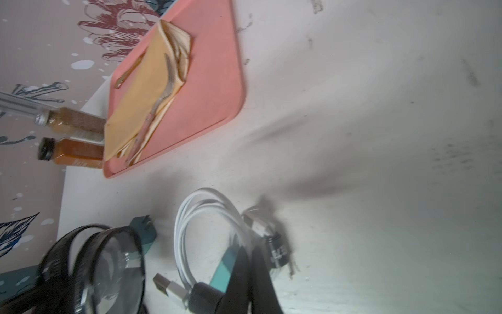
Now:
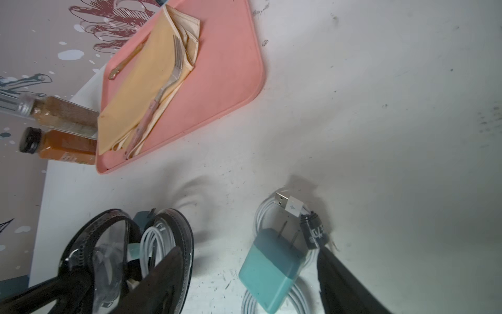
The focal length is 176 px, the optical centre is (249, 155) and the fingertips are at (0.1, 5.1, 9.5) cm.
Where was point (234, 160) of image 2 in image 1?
[216, 176]
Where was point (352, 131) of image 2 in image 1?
[318, 157]
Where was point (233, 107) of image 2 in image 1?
[217, 125]
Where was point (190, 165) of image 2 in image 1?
[179, 176]
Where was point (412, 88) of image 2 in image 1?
[374, 119]
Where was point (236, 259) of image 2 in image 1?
[213, 268]
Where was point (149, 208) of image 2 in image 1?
[145, 214]
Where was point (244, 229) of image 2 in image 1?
[221, 241]
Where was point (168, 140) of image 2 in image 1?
[162, 152]
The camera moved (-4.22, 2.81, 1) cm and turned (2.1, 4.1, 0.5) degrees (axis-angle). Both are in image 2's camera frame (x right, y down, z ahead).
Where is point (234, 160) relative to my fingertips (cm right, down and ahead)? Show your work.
Same point in image 1: (216, 176)
Lens distortion: small
With the camera's turn undone = (216, 176) rotated by (-2.1, -4.1, -0.5) degrees = (203, 183)
Parallax in x = 203 - 234 = -31 px
Pixels from centre = 203 - 249 = -46 px
Depth = (focal length * move right - pixels from centre * move ahead) / parallax = (176 * (-4.22) - (-46) * 1) / (-31) = (-742.72 - (-46)) / (-31) = -696.72 / (-31) = 22.5 cm
Right of the camera = (x - centre x) * depth / focal length = (234 - 249) * 22.5 / 176 = -1.9 cm
Down from the camera = (y - centre y) * depth / focal length = (160 - 155) * 22.5 / 176 = 0.6 cm
Offset = (right, down, depth) - fingertips = (-1.9, 0.6, 22.5) - (0.1, 5.1, 9.5) = (-2.0, -4.5, 13.0) cm
Between the fingers? no
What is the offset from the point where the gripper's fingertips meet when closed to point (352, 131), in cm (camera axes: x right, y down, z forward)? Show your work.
Same point in image 1: (318, 157)
Lens distortion: small
With the camera's turn undone = (318, 157) rotated by (-2.1, -4.1, -0.5) degrees = (304, 163)
Parallax in x = 304 - 352 = -48 px
Pixels from centre = 304 - 249 = 55 px
Depth = (focal length * move right - pixels from centre * move ahead) / parallax = (176 * (-4.22) - 55 * 1) / (-48) = (-742.72 - 55) / (-48) = -797.72 / (-48) = 16.6 cm
Right of the camera ~ 9.8 cm
Down from the camera ~ -2.1 cm
Offset = (right, down, depth) - fingertips = (9.8, -2.1, 16.6) - (0.1, 5.1, 9.5) = (9.7, -7.2, 7.1) cm
Between the fingers? no
